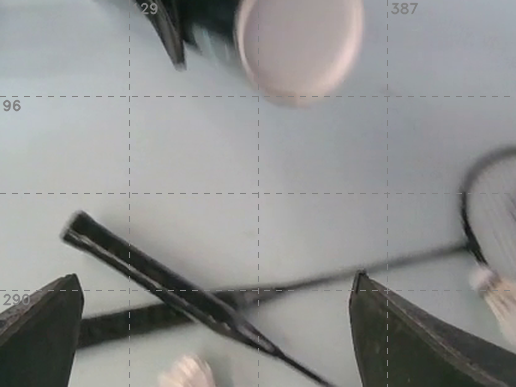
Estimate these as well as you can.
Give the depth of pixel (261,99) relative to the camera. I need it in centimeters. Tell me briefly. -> 58.8 centimetres from the camera.
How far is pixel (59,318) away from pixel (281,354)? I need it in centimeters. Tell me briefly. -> Best guess: 35.2 centimetres.
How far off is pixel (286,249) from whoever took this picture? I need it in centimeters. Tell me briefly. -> About 51.7 centimetres from the camera.
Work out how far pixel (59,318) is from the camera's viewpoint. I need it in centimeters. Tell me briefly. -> Somewhere near 12.2 centimetres.
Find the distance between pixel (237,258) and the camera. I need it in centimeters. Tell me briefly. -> Roughly 50.1 centimetres.
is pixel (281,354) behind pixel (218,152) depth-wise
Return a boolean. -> False
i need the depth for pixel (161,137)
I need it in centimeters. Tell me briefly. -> 53.9 centimetres or so.
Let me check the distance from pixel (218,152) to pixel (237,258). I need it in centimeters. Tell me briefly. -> ~11.5 centimetres
